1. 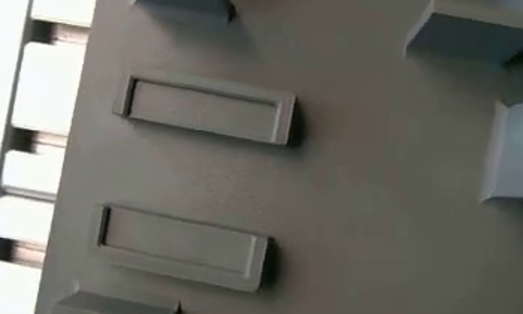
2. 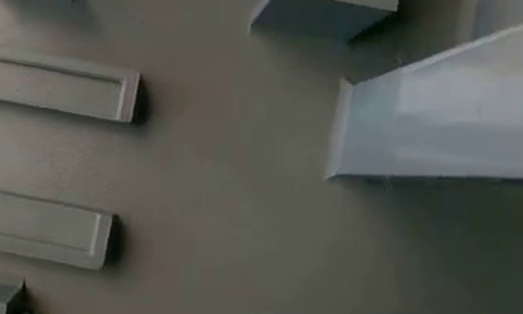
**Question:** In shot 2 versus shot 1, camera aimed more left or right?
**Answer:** Right.

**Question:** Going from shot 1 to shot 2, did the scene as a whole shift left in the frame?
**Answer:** Yes.

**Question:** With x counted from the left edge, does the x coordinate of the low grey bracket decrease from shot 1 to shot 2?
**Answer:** Yes.

